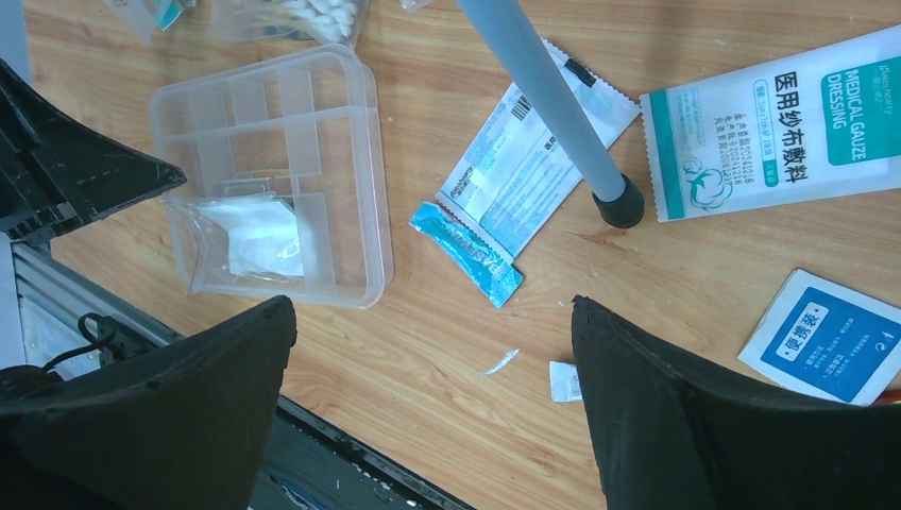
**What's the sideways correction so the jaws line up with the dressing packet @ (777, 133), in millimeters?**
right 142 mm

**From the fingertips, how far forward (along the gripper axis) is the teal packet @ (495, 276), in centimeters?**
7.4 cm

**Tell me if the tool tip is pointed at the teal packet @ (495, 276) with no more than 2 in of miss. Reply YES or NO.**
NO

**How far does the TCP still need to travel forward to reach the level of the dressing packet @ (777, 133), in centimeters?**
7.5 cm

